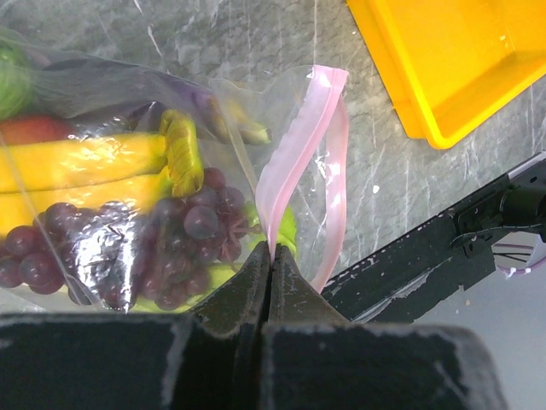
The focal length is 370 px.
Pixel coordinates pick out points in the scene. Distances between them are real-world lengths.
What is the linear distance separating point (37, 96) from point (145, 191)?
112 mm

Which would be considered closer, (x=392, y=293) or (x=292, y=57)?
(x=292, y=57)

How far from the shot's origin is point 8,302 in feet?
1.088

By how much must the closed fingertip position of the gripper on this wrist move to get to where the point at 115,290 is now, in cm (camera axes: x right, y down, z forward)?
(-9.7, 3.4, 7.8)

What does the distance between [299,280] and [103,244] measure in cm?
17.8

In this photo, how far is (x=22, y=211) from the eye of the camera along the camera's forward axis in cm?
24.7

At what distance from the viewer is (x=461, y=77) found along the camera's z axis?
1.546 feet

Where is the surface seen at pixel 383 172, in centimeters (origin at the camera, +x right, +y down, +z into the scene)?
(13.6, -4.0, 44.7)

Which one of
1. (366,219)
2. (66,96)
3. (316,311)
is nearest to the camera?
(316,311)

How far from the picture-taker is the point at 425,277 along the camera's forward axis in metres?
0.481

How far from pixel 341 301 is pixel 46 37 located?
0.399 meters

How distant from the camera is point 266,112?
0.377m

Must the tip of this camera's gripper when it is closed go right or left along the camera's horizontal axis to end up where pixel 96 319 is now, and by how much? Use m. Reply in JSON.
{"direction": "left", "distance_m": 0.018}

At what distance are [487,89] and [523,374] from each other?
0.467 meters

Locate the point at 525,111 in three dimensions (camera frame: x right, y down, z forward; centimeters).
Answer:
(37.1, -13.7, 51.9)

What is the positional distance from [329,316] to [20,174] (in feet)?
0.823

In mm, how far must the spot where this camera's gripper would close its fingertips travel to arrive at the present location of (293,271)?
40

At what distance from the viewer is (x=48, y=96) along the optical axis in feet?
0.907

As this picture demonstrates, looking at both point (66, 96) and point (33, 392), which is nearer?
point (33, 392)

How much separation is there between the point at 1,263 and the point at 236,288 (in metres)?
0.221

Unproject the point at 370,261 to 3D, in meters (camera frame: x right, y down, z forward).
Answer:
(0.122, 0.071, 0.453)

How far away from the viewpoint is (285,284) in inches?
3.85

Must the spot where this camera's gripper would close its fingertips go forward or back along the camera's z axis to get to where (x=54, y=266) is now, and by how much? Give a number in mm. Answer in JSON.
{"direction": "forward", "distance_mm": 89}

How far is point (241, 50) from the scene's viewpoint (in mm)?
375

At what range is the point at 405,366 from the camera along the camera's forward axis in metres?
0.031

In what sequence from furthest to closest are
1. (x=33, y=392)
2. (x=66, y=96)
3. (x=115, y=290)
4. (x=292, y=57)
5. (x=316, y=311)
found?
(x=292, y=57) → (x=66, y=96) → (x=115, y=290) → (x=316, y=311) → (x=33, y=392)

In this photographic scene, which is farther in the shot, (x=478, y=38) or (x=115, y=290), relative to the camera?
(x=478, y=38)
